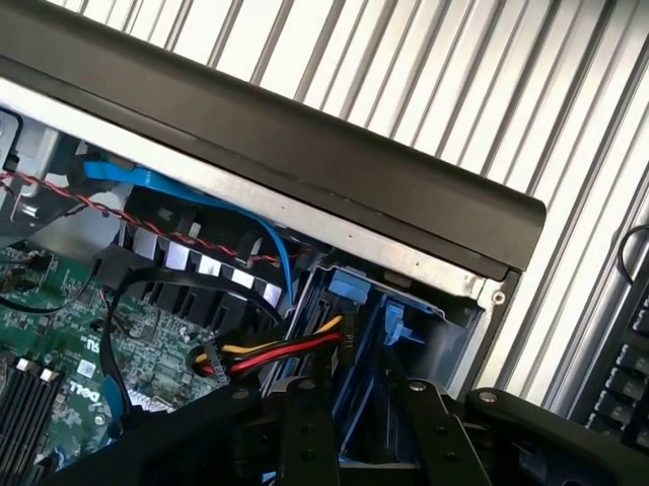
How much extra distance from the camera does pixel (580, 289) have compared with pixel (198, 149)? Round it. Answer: 6 inches
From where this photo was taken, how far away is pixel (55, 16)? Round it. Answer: 6 inches
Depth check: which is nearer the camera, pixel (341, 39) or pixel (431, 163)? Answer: pixel (431, 163)
